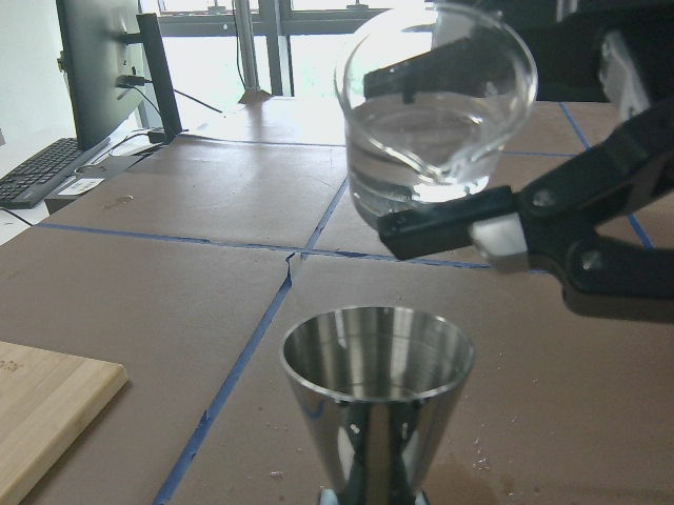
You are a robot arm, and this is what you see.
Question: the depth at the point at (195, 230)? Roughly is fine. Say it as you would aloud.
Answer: sixty-six centimetres

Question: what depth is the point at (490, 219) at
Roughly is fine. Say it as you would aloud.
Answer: thirteen centimetres

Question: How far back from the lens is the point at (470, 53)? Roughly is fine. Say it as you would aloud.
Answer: thirteen centimetres

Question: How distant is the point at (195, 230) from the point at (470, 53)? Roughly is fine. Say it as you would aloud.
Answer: fifty-eight centimetres

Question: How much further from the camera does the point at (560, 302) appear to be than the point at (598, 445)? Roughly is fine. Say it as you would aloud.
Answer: fifteen centimetres

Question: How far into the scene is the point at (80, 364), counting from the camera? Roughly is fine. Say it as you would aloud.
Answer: forty-one centimetres

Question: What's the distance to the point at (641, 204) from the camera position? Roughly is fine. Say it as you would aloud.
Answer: thirteen centimetres

